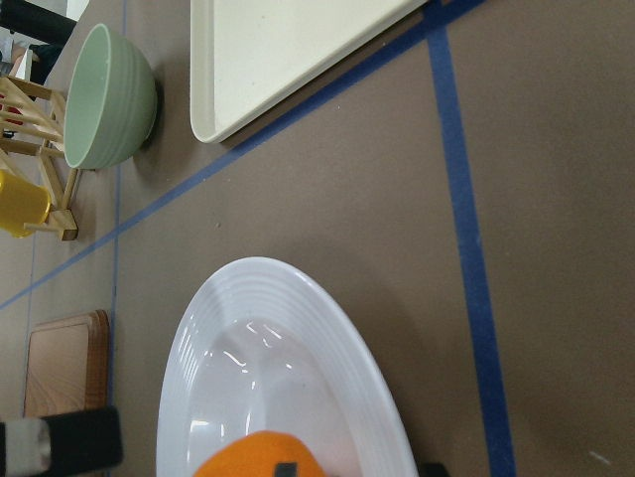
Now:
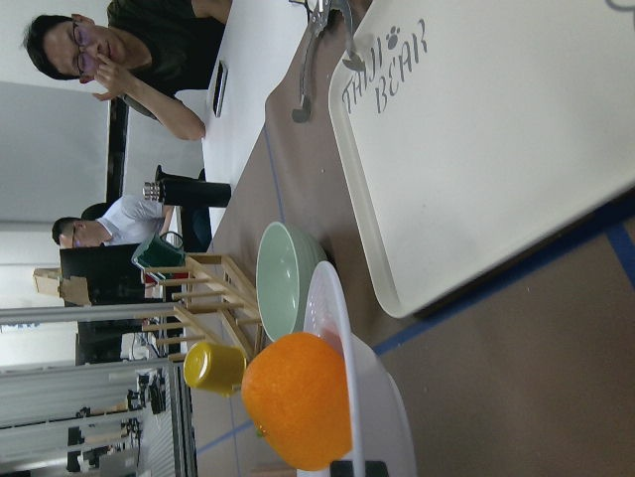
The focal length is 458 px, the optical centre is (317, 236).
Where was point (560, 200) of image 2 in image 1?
[394, 0]
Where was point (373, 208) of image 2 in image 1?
[214, 23]
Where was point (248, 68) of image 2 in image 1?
out of view
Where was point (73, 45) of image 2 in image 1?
out of view
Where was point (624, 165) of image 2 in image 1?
out of view
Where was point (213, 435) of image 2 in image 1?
[5, 297]
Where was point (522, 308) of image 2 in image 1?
[328, 129]
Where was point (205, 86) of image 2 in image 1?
out of view
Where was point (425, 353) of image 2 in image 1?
[226, 186]
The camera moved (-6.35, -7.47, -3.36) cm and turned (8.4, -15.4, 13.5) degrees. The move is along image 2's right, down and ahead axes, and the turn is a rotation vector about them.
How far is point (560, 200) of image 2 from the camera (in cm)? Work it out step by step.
Same point in image 1: (394, 0)
Lens distortion: small
With the camera's turn undone = (394, 0) rotated by (-8.4, 15.4, -13.5) degrees = (467, 41)
Disparity in y = 41 - 200 = -159 px
Pixels from centre = 41 - 236 = -195 px
Depth = (focal length * move down - pixels from centre * move ahead) / disparity = (458 * (-7.47) - (-195) * (-3.36)) / (-159) = (-3421.26 - 655.2) / (-159) = -4076.46 / (-159) = 25.6 cm
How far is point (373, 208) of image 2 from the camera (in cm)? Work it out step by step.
Same point in image 1: (214, 23)
Lens distortion: small
With the camera's turn undone = (214, 23) rotated by (-8.4, 15.4, -13.5) degrees = (305, 118)
Disparity in y = 118 - 208 = -90 px
Pixels from centre = 118 - 236 = -118 px
Depth = (focal length * move down - pixels from centre * move ahead) / disparity = (458 * (-7.47) - (-118) * (-3.36)) / (-90) = (-3421.26 - 396.48) / (-90) = -3817.74 / (-90) = 42.4 cm
